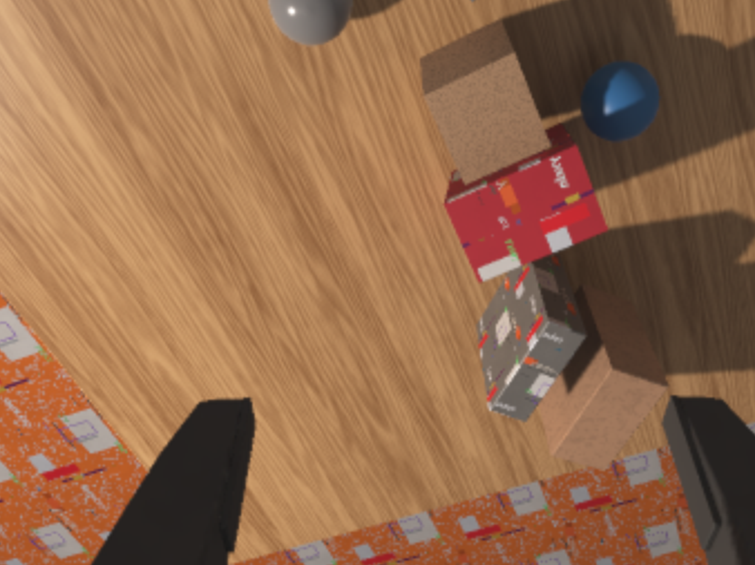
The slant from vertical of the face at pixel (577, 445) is 89 degrees.
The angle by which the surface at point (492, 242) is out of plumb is 75 degrees.
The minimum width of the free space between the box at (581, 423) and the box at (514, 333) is 2.2 centimeters.
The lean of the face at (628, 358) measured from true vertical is 0 degrees.
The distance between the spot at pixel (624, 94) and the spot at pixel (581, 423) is 17.9 centimeters.
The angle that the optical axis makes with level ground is 59 degrees.
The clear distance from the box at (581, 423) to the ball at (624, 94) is 10.2 centimeters.
